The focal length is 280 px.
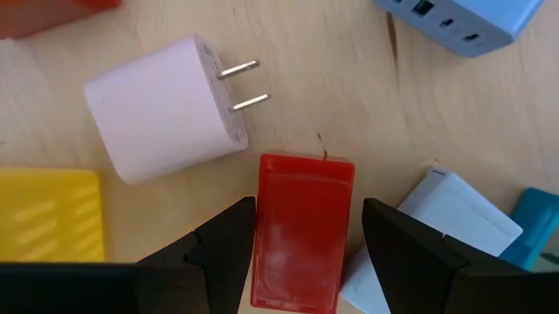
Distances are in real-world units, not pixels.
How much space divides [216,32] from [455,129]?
4.22 inches

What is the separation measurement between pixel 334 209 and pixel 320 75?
0.055m

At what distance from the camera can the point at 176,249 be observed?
0.212 ft

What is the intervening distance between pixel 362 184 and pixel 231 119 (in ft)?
0.201

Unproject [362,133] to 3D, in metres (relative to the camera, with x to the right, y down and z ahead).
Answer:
(0.034, -0.011, 0.119)

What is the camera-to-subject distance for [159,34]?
0.394 feet

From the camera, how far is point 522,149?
0.374 feet

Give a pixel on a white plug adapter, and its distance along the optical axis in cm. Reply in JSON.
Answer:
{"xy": [165, 106], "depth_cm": 9.6}

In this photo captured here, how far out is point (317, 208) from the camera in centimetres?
10.5

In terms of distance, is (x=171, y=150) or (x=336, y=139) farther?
(x=336, y=139)

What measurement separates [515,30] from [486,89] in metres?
0.030

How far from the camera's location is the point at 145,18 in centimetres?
12.0

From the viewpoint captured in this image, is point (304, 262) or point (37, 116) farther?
point (37, 116)

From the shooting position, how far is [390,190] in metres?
0.121

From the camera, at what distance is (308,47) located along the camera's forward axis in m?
0.116

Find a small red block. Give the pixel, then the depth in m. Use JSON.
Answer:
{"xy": [301, 231], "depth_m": 0.107}

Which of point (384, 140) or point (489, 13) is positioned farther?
point (384, 140)

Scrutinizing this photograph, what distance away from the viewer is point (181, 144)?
9.7 cm

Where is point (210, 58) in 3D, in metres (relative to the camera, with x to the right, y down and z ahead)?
(-0.027, -0.038, 0.106)
